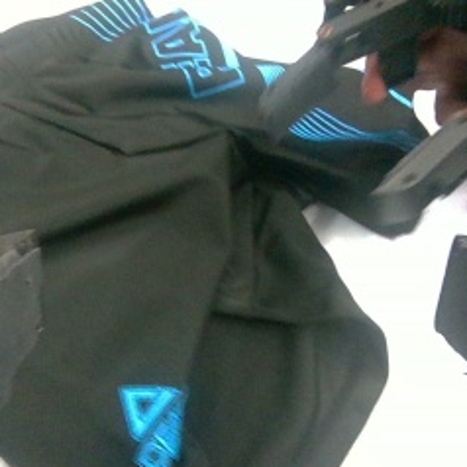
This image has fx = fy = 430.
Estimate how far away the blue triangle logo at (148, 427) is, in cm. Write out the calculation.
Real size ~ 2.0 cm
Endpoints: (128, 427), (181, 427)
Apparent size = 181 - 128 = 53 px
Distance = focal length * real size / apparent size = 430 * 2.0 / 53 = 16.2 cm
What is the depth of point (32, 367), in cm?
17.9
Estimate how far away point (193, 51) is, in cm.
33.7
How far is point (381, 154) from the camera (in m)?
0.296
